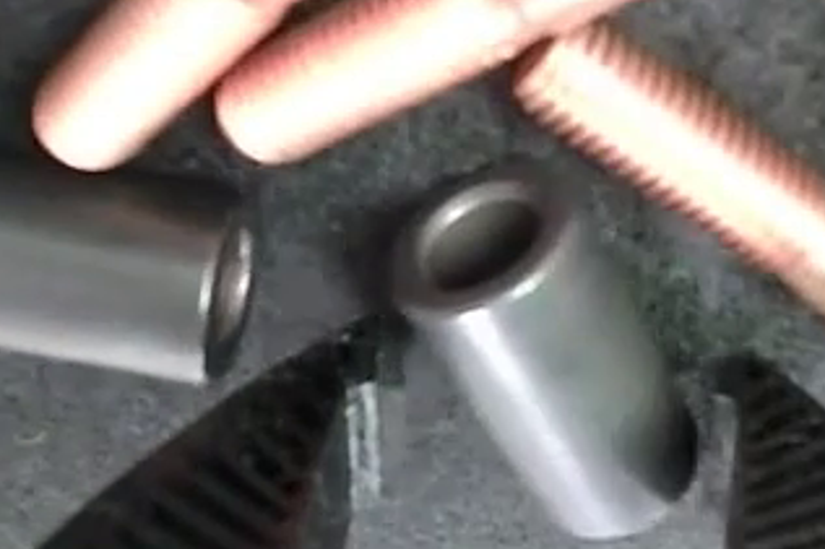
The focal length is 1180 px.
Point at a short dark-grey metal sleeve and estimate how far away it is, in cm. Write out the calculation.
Position in the image: (503, 279)
Endpoints: (474, 409), (631, 297)
Size in pixels = √((631 - 474)² + (409 - 297)²) = 193 px
Actual size ≈ 2.1 cm
Distance from the camera = focal length × actual size / size in pixels = 1180 × 2.1 / 193 = 12.8 cm
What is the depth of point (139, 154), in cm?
12.4
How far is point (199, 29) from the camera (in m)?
0.10
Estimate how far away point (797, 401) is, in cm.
11.9
